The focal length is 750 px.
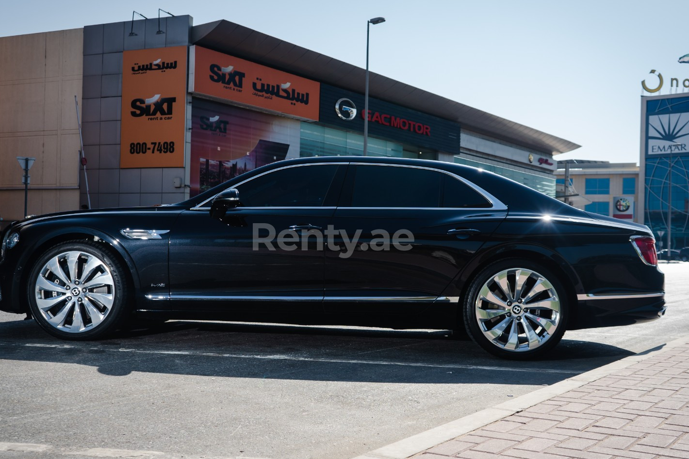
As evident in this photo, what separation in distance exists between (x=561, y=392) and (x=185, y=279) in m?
2.91

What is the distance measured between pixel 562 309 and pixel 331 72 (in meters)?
32.7

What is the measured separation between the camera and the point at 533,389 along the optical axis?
4.62 metres

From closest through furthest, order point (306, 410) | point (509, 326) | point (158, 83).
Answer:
point (306, 410), point (509, 326), point (158, 83)

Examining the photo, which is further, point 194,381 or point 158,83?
point 158,83

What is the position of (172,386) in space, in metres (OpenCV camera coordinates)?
(-1.02, 0.93, 4.44)

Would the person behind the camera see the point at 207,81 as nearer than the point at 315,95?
Yes

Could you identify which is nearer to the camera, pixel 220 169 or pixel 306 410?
pixel 306 410

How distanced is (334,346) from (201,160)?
26.2 metres

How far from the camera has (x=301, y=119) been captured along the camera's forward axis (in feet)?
120

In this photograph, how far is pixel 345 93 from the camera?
129 feet

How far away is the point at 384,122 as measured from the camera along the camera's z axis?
42331 millimetres

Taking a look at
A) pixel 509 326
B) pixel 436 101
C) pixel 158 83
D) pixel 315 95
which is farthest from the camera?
pixel 436 101

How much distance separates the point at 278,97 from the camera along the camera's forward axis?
34727mm

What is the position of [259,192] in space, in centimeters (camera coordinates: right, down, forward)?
(-67, -29, 598)

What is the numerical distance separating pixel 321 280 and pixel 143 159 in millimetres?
27005

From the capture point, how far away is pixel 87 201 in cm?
3196

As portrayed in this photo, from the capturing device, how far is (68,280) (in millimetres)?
5905

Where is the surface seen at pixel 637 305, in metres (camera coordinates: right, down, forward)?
(2.21, 0.58, 5.69)

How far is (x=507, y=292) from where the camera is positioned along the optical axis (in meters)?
5.58

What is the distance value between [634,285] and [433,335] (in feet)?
6.33

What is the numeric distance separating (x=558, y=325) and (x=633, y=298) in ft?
2.07

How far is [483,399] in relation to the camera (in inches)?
171
